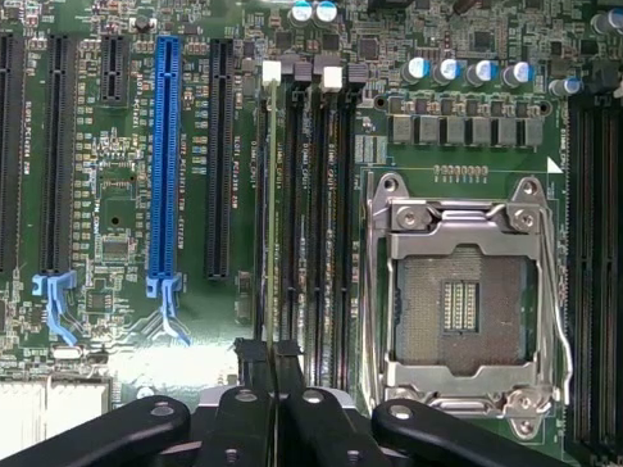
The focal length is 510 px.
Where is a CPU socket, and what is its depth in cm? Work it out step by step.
Pixel: (468, 341)
Opposite edges: (361, 303), (559, 308)
Apparent size = √((559 - 361)² + (308 - 303)²) = 198 px
True size ≈ 7.8 cm
Distance from the camera = focal length · true size / apparent size = 510 · 7.8 / 198 = 20.1 cm
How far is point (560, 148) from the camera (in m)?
0.201
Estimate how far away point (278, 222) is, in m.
0.196
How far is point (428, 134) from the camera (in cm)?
19.6
